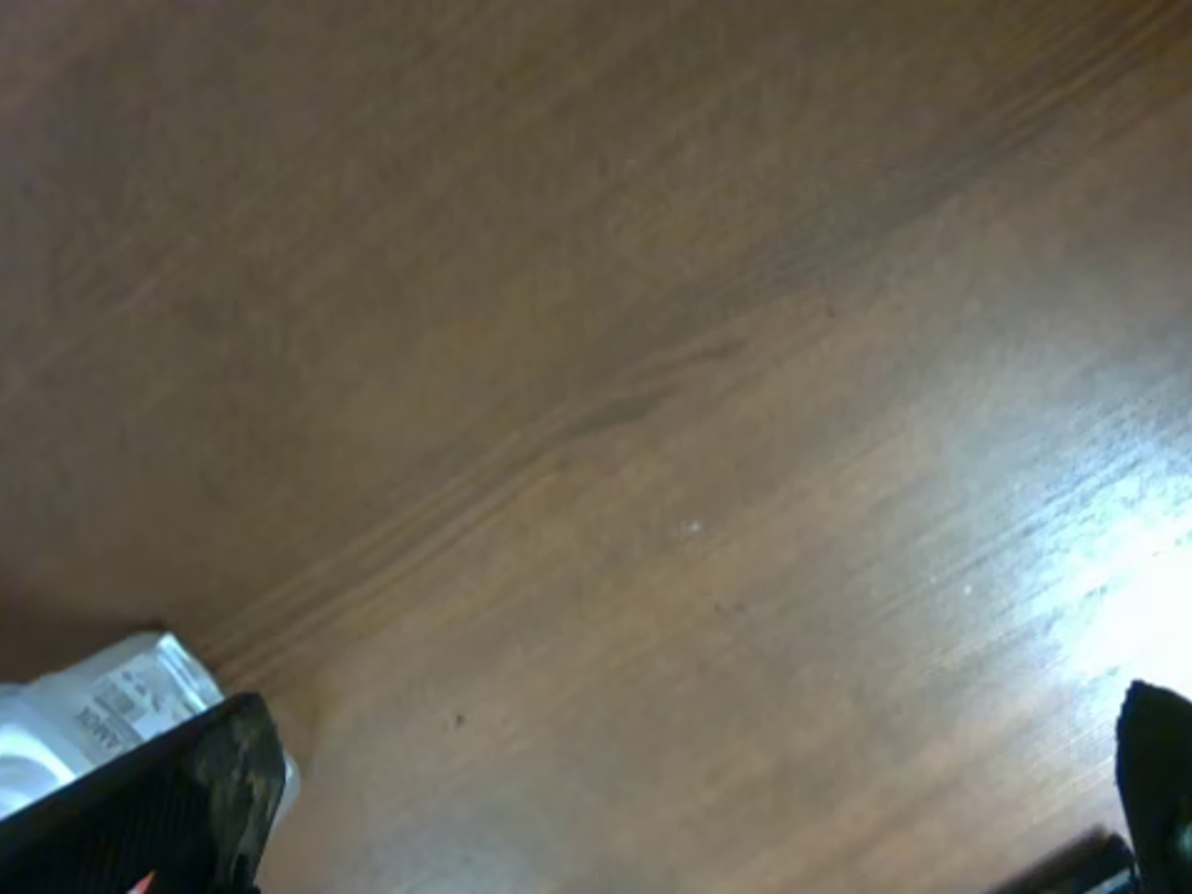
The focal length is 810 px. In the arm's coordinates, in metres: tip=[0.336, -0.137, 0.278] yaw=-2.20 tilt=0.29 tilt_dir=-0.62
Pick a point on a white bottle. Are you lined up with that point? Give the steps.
White bottle: at (26, 736)
Where the gripper would land: (673, 431)
Error right in the picture ≈ -0.244 m
Error up in the picture ≈ -0.106 m
Picture right, in the arm's axes = (cos(yaw), sin(yaw)) = (cos(-2.20), sin(-2.20)) = (-0.589, -0.808)
Picture up, in the arm's axes = (-sin(yaw), cos(yaw)) = (0.808, -0.589)
Move = error right · picture right + error up · picture up = -0.244 · (-0.589, -0.808) + (-0.106) · (0.808, -0.589) = (0.058, 0.260) m
Target = tip + move = (0.336, -0.137) + (0.058, 0.260) = (0.394, 0.123) m
Length of the move = √(0.058² + 0.260²) = 0.266 m
Lined up (within 0.02 m)? 0.266 ≥ 0.02, so no
